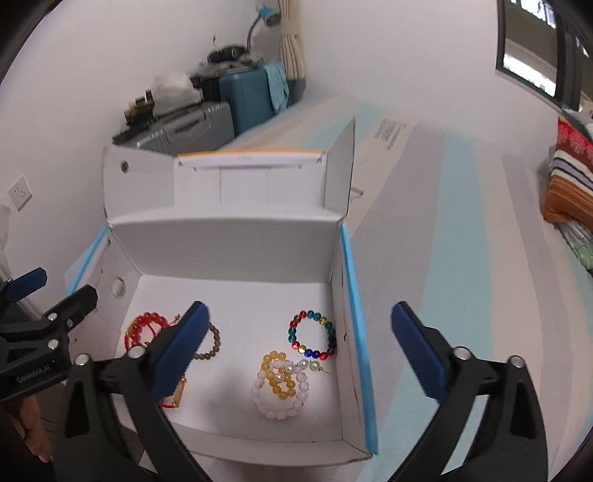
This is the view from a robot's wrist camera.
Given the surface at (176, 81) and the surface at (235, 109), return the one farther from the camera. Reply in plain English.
Measured from the camera, the farther of the surface at (176, 81) and the surface at (235, 109) is the surface at (235, 109).
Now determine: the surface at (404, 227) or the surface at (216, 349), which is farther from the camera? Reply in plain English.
Between the surface at (404, 227) and the surface at (216, 349), the more distant from the lens is the surface at (404, 227).
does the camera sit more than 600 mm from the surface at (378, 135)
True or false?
True
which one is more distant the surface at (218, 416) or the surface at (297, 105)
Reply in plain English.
Looking at the surface at (218, 416) and the surface at (297, 105), the one further back is the surface at (297, 105).
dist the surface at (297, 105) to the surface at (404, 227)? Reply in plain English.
Between the surface at (297, 105) and the surface at (404, 227), the distance is 887 mm.
